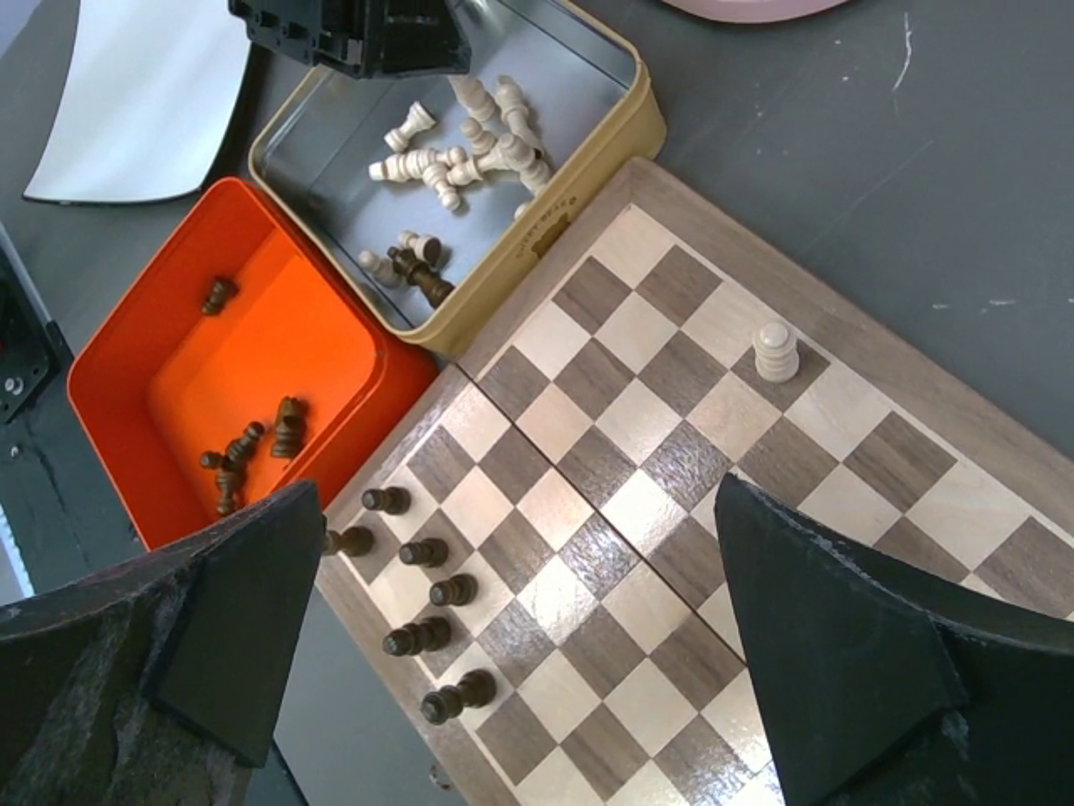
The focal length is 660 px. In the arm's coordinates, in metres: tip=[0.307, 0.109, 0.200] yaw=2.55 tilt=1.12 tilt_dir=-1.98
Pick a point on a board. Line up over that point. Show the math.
Board: at (594, 418)
Going straight down, the gripper lands at: (651, 526)
Offset right in the picture ≈ -0.025 m
Offset up in the picture ≈ 0.050 m
Picture right, in the arm's axes = (cos(yaw), sin(yaw)) = (cos(2.55), sin(2.55)) = (-0.830, 0.558)
Picture up, in the arm's axes = (-sin(yaw), cos(yaw)) = (-0.558, -0.830)
Move = offset right × picture right + offset up × picture up = -0.025 × (-0.830, 0.558) + 0.050 × (-0.558, -0.830) = (-0.007, -0.055) m
Target = tip + move = (0.307, 0.109) + (-0.007, -0.055) = (0.300, 0.054) m
Distance to move = √((-0.007)² + (-0.055)²) = 0.055 m
Lined up before moving (within 0.02 m)? 0.055 ≥ 0.02, so no
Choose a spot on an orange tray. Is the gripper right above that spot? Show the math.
Orange tray: at (170, 382)
Going straight down, the gripper lands at: (651, 526)
Offset right in the picture ≈ -0.344 m
Offset up in the picture ≈ 0.104 m
Picture right, in the arm's axes = (cos(yaw), sin(yaw)) = (cos(2.55), sin(2.55)) = (-0.830, 0.558)
Picture up, in the arm's axes = (-sin(yaw), cos(yaw)) = (-0.558, -0.830)
Move = offset right × picture right + offset up × picture up = -0.344 × (-0.830, 0.558) + 0.104 × (-0.558, -0.830) = (0.227, -0.278) m
Target = tip + move = (0.307, 0.109) + (0.227, -0.278) = (0.534, -0.169) m
Distance to move = √(0.227² + (-0.278)²) = 0.359 m
Lined up (within 0.02 m)? 0.359 ≥ 0.02, so no
